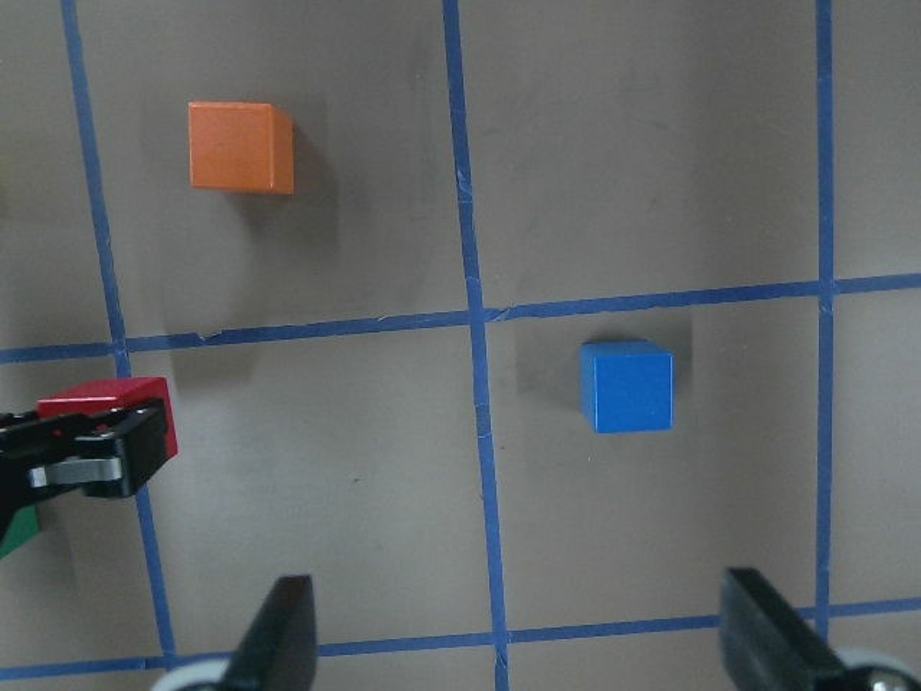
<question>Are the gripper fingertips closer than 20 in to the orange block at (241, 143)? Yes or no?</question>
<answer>Yes</answer>
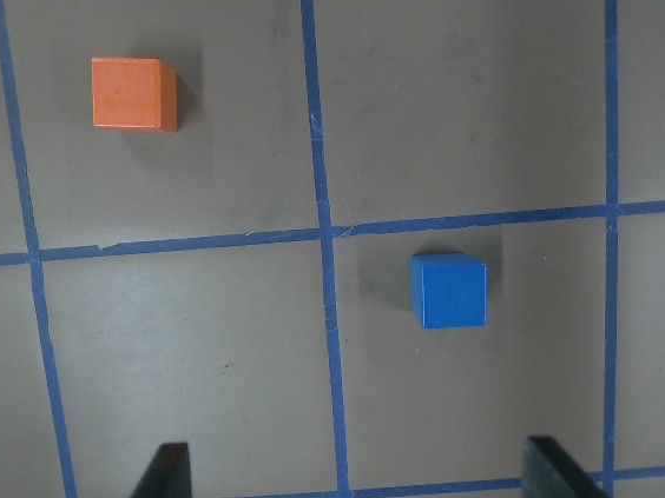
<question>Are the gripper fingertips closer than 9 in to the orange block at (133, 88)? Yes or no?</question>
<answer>No</answer>
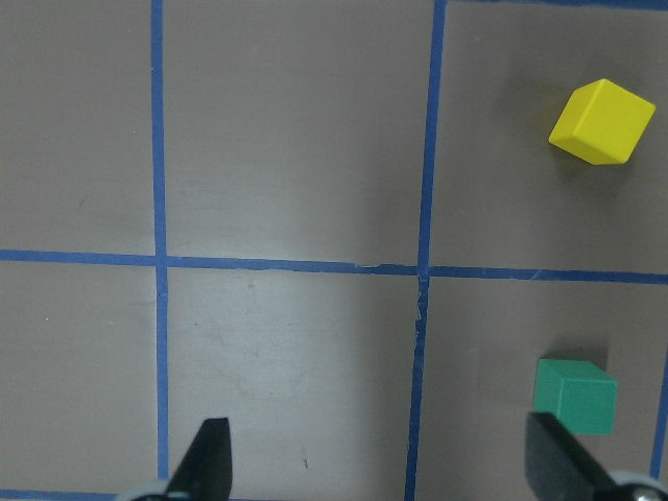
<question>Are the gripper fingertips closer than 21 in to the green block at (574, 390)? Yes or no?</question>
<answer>Yes</answer>
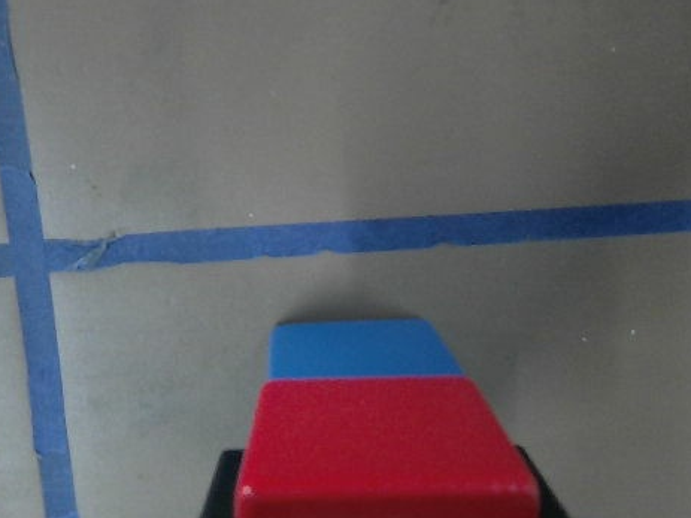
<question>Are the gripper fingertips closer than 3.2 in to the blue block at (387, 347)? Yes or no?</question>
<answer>Yes</answer>
